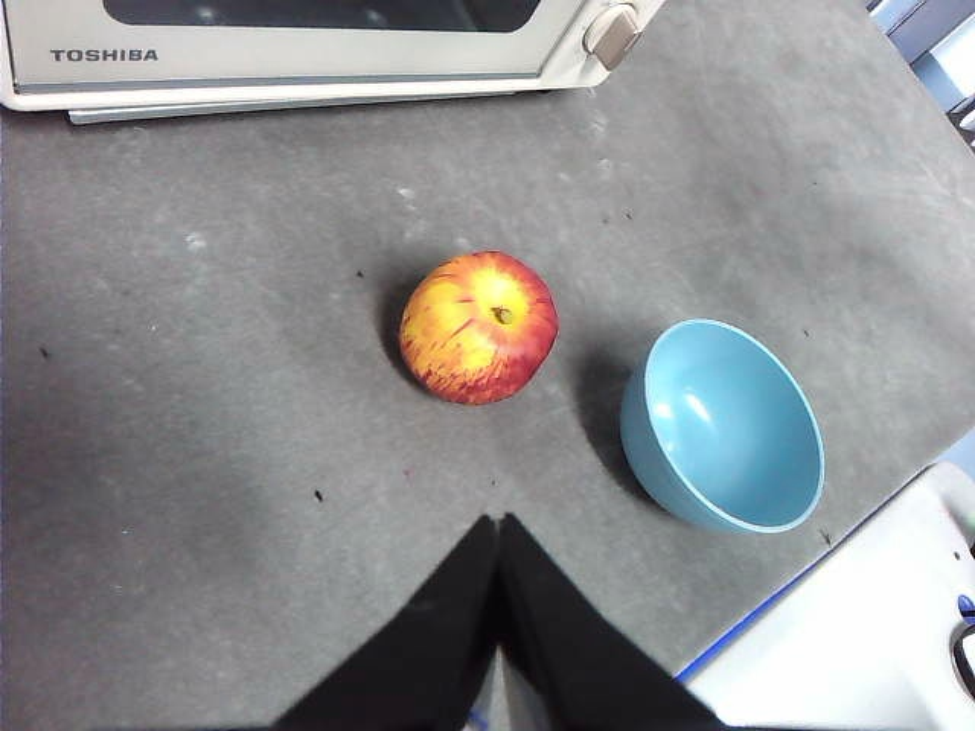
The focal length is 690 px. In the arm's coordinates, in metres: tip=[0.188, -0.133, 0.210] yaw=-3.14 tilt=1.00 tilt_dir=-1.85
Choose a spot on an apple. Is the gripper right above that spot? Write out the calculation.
Apple: at (480, 326)
Going straight down, the gripper lands at: (301, 694)
Error right in the picture ≈ 0.045 m
Error up in the picture ≈ 0.146 m
Picture right, in the arm's axes = (cos(yaw), sin(yaw)) = (cos(-3.14), sin(-3.14)) = (-1.000, -0.002)
Picture up, in the arm's axes = (-sin(yaw), cos(yaw)) = (0.002, -1.000)
Move = error right * picture right + error up * picture up = 0.045 * (-1.000, -0.002) + 0.146 * (0.002, -1.000) = (-0.045, -0.146) m
Goal = tip + move = (0.188, -0.133) + (-0.045, -0.146) = (0.143, -0.279) m
Distance to move = sqrt((-0.045)^2 + (-0.146)^2) = 0.153 m
Lined up (within 0.02 m)? 0.153 >= 0.02, so no
